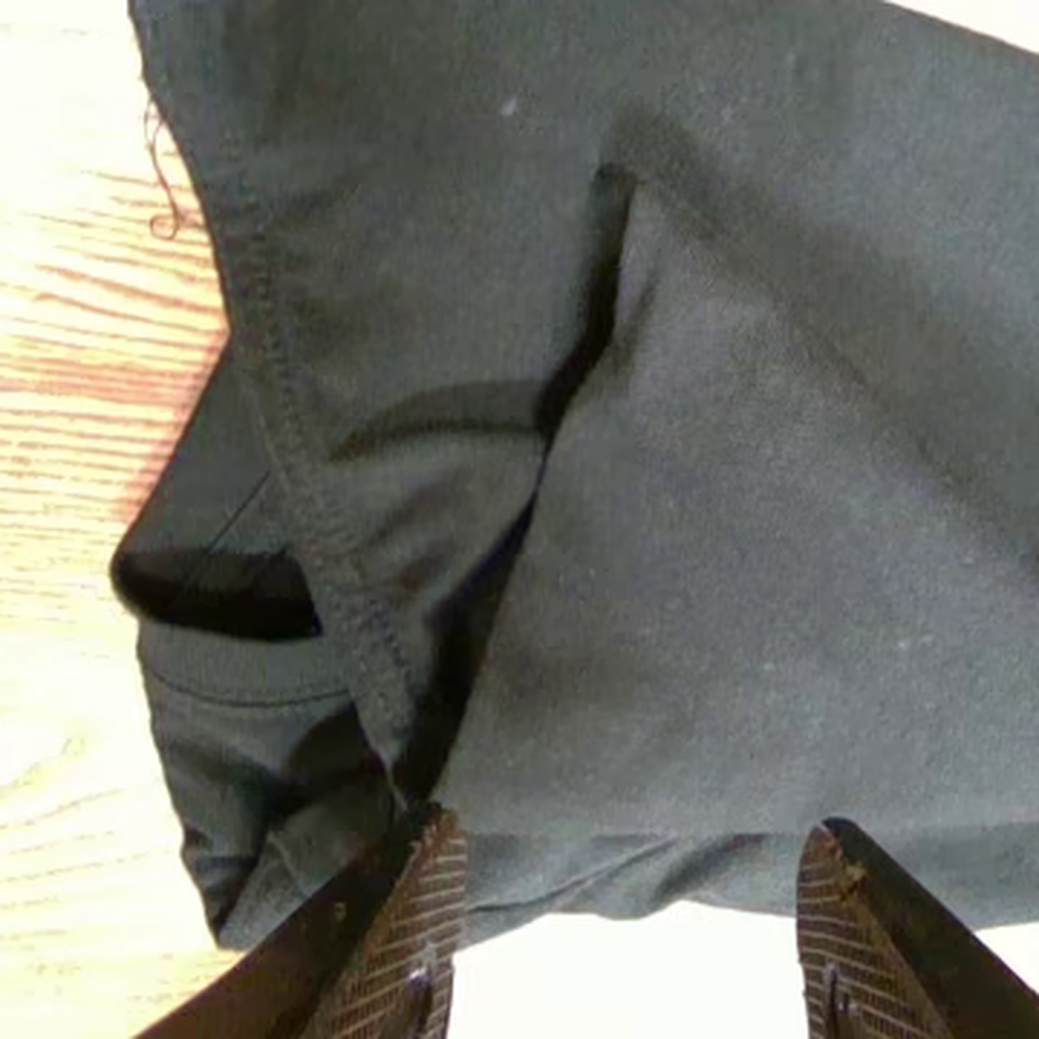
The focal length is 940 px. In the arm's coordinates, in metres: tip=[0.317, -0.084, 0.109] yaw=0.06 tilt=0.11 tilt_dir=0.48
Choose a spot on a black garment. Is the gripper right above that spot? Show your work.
Black garment: at (875, 431)
Going straight down, the gripper lands at: (581, 475)
Offset right in the image ~ 0.063 m
Offset up in the image ~ 0.008 m
Image right, in the arm's axes = (cos(yaw), sin(yaw)) = (cos(0.06), sin(0.06)) = (0.998, 0.060)
Image up, in the arm's axes = (-sin(yaw), cos(yaw)) = (-0.060, 0.998)
Move = offset right * image right + offset up * image up = 0.063 * (0.998, 0.060) + 0.008 * (-0.060, 0.998) = (0.062, 0.012) m
Goal = tip + move = (0.317, -0.084) + (0.062, 0.012) = (0.379, -0.072) m
Length of the move = sqrt(0.062**2 + 0.012**2) = 0.063 m
Lined up (within 0.02 m)? 0.063 >= 0.02, so no
